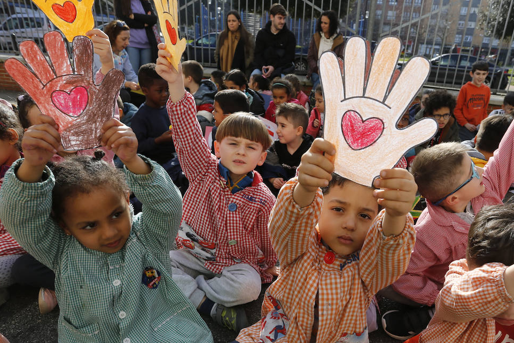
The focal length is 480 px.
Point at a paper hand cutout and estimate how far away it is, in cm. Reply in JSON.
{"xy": [371, 107], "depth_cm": 72.5}
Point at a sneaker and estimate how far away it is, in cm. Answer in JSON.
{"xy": [406, 321], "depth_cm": 117.1}
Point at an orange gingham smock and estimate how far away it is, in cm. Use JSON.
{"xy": [331, 296], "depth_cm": 84.6}
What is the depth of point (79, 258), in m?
0.875
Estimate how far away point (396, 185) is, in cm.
69.1
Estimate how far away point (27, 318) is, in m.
1.153
